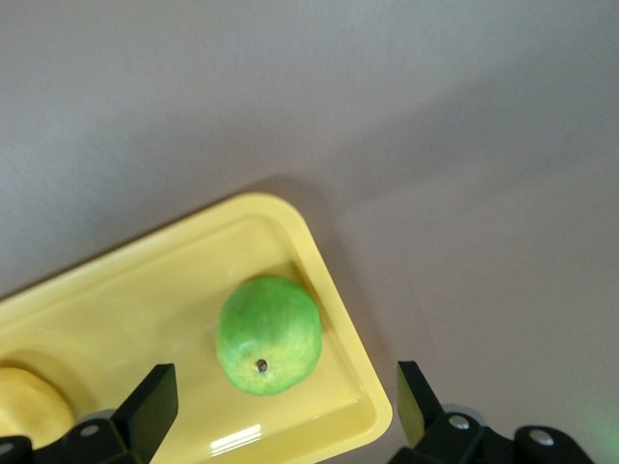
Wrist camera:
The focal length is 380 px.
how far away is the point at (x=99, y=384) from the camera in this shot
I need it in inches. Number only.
13.2
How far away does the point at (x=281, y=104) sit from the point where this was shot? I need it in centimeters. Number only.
25.4
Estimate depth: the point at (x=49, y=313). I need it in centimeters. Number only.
30.2
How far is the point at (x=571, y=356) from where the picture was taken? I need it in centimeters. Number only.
36.8
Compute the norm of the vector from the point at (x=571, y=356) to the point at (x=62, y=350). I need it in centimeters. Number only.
47.4
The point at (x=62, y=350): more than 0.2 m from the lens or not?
yes
